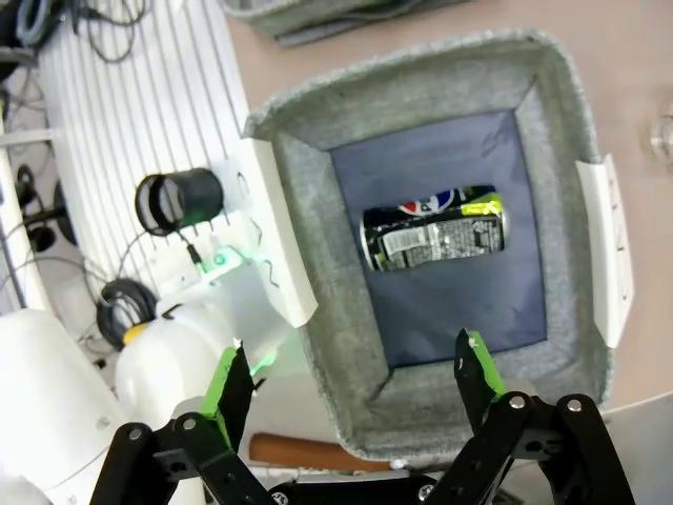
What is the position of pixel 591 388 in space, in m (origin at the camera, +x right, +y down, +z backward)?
(0.211, 0.109, -0.261)

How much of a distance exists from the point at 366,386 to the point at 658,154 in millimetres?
354

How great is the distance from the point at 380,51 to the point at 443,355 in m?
0.293

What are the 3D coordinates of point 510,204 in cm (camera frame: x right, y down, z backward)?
(14.6, -4.8, -30.5)

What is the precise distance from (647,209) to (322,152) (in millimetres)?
306

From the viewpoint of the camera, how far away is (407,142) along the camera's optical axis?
1.037 feet

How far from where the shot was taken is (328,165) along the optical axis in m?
0.333

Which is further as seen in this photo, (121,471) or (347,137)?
(347,137)

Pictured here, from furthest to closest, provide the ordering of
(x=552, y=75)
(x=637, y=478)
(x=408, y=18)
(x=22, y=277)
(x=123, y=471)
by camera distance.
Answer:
1. (x=637, y=478)
2. (x=22, y=277)
3. (x=408, y=18)
4. (x=552, y=75)
5. (x=123, y=471)

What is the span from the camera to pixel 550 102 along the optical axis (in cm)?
24.9

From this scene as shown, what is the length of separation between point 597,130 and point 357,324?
11.01 inches

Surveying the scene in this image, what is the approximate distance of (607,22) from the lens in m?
0.235

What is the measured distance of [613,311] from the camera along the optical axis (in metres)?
0.224

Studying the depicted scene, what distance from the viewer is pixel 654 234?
26.9 centimetres

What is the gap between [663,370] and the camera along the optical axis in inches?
11.41

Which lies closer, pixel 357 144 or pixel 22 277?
pixel 357 144

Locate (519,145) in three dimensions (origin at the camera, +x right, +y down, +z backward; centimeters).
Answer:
(15.2, -9.7, -29.2)

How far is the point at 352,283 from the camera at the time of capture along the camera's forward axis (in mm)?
342

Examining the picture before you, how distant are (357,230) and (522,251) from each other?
15.1 centimetres

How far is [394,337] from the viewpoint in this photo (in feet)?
1.192

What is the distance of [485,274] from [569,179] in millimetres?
112

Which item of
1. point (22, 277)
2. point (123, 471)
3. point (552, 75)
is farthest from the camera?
point (22, 277)

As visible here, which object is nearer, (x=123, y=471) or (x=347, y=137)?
(x=123, y=471)
